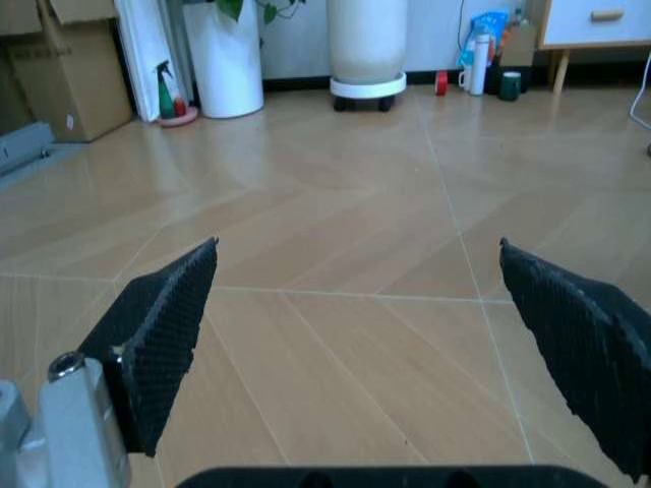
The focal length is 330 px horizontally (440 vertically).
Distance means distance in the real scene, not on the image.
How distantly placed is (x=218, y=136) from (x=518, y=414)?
141.4cm

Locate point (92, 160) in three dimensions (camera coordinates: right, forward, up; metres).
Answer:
(-0.991, 1.397, 0.275)

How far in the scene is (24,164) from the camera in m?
1.399

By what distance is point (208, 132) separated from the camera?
1.560 m

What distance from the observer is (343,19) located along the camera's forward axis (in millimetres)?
1470

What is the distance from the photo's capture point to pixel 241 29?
161.1 centimetres

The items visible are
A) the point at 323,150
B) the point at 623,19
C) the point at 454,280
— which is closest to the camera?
the point at 454,280

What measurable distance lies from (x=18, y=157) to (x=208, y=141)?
0.769 meters

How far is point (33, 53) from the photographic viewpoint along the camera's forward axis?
142.5 centimetres

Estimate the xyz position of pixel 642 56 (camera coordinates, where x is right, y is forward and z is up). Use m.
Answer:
(1.653, 1.680, 0.731)

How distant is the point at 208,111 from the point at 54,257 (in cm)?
107.5

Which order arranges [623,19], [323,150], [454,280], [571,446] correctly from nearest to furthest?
[571,446] → [454,280] → [323,150] → [623,19]

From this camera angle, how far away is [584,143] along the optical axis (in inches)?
44.06

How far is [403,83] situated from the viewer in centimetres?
159.4

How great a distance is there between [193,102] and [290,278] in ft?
5.434

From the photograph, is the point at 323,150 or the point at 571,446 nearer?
the point at 571,446

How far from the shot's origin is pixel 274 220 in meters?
0.902

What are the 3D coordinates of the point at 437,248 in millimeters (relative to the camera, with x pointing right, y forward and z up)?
(261, 742, -5)

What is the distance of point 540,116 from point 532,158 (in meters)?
0.410

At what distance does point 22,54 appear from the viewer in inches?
56.44

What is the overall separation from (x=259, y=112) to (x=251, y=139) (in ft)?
1.253

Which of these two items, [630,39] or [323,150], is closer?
[323,150]

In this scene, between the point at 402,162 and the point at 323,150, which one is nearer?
the point at 402,162
